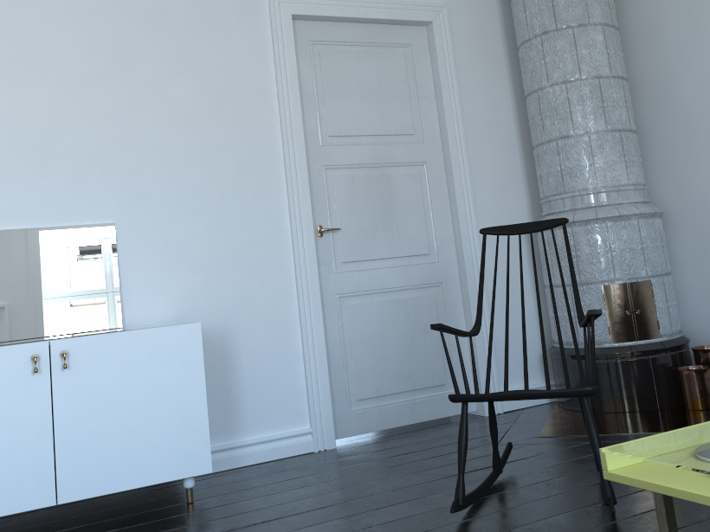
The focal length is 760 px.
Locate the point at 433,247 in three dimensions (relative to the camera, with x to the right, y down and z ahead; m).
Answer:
(0.46, -0.11, 4.51)

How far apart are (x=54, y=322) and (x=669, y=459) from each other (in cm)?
693

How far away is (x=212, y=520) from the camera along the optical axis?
9.96ft

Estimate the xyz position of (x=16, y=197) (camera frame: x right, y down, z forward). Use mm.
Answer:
(-1580, -318, 3531)

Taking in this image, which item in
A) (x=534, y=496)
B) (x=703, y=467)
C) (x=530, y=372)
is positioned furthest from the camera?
(x=703, y=467)

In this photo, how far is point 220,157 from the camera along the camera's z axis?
3.95 meters

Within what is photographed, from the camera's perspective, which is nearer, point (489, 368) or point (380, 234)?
point (489, 368)

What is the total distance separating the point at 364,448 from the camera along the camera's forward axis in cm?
400

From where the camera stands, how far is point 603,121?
4.23m

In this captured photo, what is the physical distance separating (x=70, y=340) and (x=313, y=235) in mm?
1445

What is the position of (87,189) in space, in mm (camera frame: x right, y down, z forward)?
(-1294, -372, 3667)

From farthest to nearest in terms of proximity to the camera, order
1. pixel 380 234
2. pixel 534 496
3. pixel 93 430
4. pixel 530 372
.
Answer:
pixel 530 372 → pixel 380 234 → pixel 93 430 → pixel 534 496

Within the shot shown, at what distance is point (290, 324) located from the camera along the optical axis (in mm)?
4053

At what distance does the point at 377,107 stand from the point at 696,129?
5.86ft

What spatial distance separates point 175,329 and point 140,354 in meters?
0.17

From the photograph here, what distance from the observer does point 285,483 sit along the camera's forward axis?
3.48 m

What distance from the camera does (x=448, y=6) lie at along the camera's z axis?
15.1 feet

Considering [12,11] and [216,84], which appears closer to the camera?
[12,11]

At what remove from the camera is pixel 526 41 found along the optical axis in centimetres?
444

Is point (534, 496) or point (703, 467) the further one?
point (703, 467)

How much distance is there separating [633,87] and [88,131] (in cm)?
316

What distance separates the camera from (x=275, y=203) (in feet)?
13.3

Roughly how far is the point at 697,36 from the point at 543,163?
1082 mm
